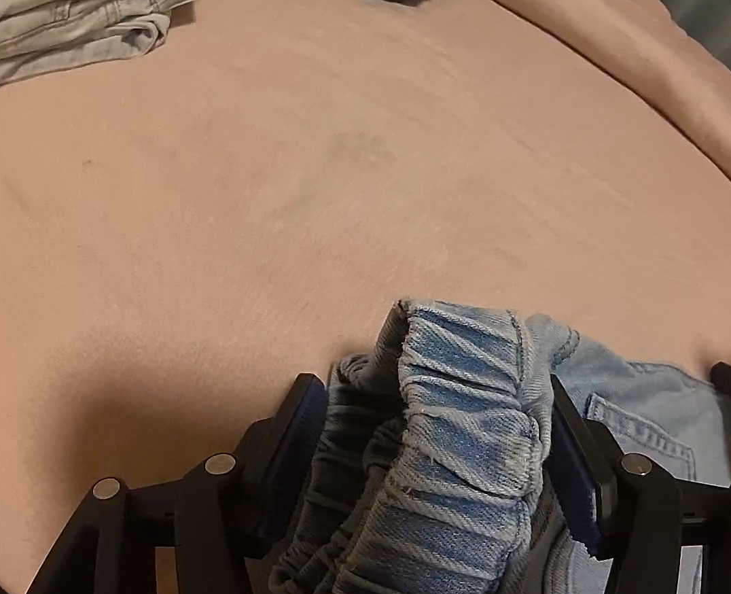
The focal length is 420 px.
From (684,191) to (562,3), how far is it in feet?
0.980

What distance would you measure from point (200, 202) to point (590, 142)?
30.5 centimetres

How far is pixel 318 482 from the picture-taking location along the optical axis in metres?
0.115

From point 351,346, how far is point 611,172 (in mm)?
272

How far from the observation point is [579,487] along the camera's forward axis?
7.0 centimetres

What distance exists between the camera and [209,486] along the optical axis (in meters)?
0.071

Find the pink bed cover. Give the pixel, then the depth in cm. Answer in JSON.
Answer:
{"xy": [361, 148], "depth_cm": 19.9}

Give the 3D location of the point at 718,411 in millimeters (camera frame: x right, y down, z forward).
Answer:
(201, 73, 172)

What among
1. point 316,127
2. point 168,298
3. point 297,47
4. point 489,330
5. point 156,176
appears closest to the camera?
point 489,330

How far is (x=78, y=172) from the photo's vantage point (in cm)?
14.1

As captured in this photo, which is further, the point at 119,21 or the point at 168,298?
the point at 119,21

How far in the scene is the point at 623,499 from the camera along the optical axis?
63 millimetres

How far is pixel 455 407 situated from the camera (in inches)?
3.30

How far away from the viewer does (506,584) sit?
0.222 feet

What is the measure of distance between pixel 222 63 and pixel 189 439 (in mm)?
195

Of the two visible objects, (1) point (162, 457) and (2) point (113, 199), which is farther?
(2) point (113, 199)

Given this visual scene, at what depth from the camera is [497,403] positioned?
0.280 ft

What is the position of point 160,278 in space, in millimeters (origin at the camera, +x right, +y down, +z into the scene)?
(-73, -5, 135)
